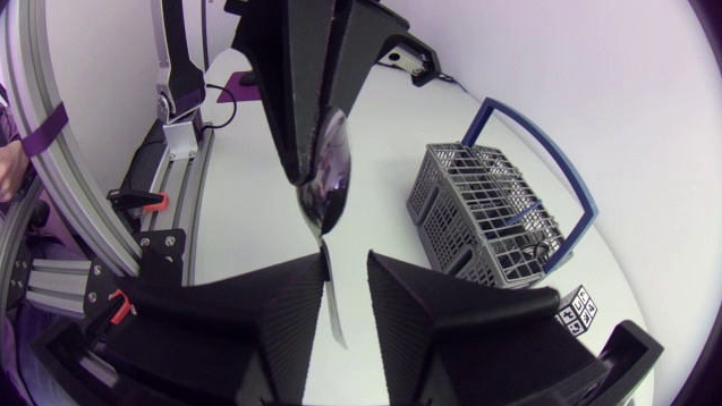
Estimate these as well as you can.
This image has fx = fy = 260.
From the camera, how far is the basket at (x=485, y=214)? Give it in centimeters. 26.5
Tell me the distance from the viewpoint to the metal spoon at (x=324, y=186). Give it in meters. 0.083
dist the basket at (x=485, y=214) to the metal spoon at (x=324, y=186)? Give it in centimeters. 23.7
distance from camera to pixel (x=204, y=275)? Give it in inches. 11.0
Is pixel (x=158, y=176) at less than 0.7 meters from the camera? yes
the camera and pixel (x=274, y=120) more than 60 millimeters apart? yes
